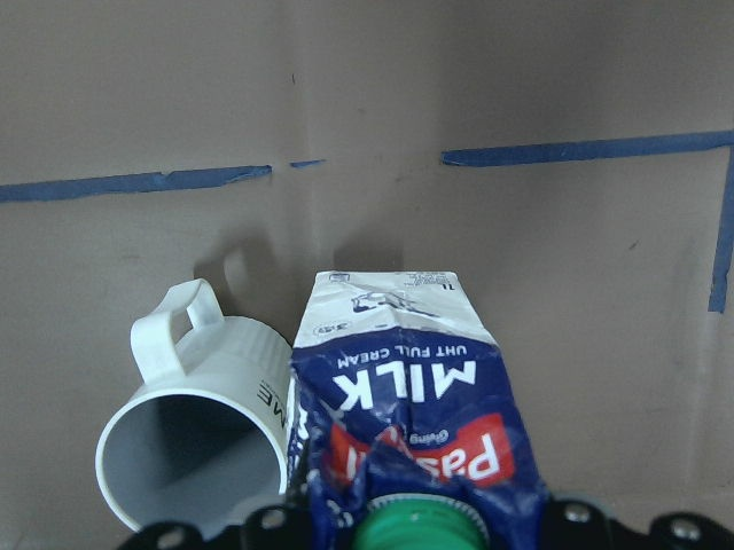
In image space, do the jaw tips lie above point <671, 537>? Yep
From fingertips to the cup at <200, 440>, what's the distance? 18.1 cm
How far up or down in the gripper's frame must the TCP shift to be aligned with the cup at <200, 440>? Down 5.0 cm
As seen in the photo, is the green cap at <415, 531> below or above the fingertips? Below
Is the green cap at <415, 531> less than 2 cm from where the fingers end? Nope
